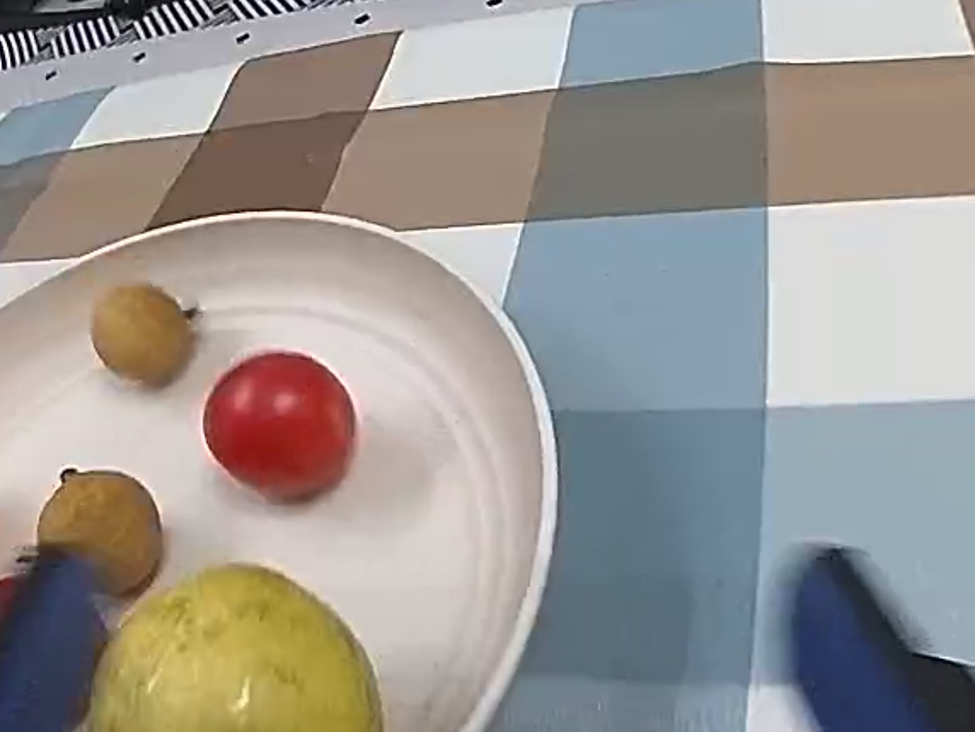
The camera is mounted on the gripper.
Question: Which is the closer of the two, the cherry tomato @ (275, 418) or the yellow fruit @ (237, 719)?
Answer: The yellow fruit.

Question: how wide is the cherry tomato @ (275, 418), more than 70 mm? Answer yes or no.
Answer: No.

